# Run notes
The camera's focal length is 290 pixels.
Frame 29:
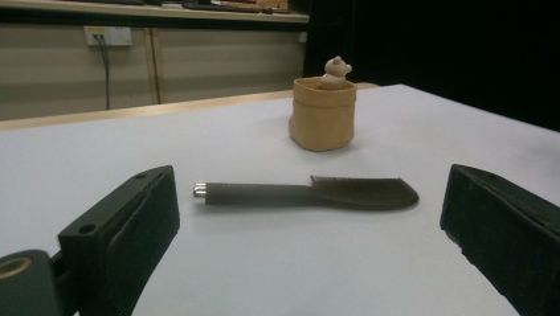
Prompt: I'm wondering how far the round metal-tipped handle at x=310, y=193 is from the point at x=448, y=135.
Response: About 0.309 metres.

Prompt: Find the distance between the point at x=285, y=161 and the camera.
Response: About 0.330 metres.

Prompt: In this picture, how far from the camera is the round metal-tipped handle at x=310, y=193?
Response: About 0.260 metres.

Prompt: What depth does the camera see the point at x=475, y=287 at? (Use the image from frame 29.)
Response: About 0.202 metres.

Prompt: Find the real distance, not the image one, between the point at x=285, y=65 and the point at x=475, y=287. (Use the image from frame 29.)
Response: About 1.756 metres.

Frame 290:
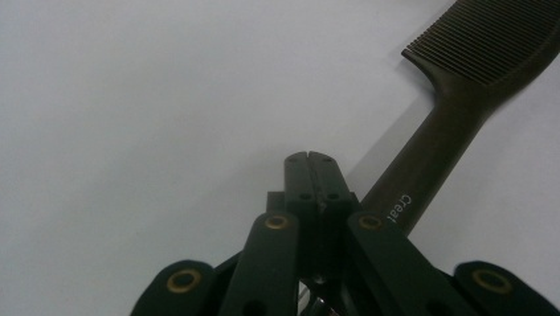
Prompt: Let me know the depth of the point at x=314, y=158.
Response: About 0.097 metres.

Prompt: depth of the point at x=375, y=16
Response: About 0.145 metres.

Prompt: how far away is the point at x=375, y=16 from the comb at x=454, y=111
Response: About 0.072 metres.

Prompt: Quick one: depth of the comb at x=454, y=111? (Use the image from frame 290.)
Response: About 0.101 metres.

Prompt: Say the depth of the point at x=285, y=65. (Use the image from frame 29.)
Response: About 1.819 metres.

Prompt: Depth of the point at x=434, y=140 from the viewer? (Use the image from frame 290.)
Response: About 0.096 metres.

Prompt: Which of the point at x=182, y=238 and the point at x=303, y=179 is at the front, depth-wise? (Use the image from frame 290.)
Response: The point at x=303, y=179.

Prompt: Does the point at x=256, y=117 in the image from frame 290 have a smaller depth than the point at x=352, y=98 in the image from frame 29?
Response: Yes.

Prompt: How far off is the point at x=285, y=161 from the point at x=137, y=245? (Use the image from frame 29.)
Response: About 0.264 metres.

